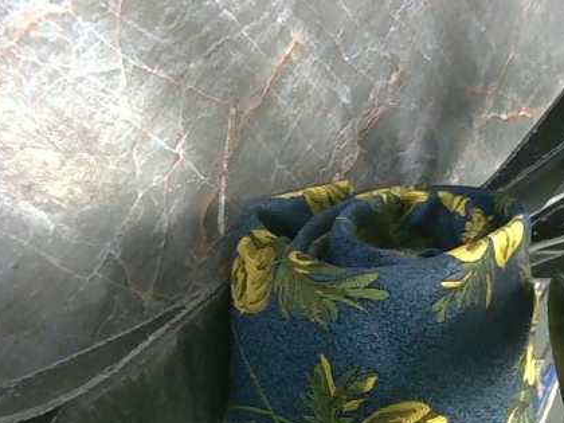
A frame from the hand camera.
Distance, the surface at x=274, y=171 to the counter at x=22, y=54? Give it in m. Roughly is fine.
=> 0.07 m.
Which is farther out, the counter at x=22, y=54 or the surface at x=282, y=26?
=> The surface at x=282, y=26.
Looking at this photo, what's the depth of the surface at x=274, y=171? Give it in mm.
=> 164 mm.
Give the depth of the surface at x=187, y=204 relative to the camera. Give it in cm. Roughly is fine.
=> 15 cm.
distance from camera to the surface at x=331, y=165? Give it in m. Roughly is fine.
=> 0.18 m.
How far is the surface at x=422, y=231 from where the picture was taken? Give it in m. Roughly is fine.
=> 0.16 m.
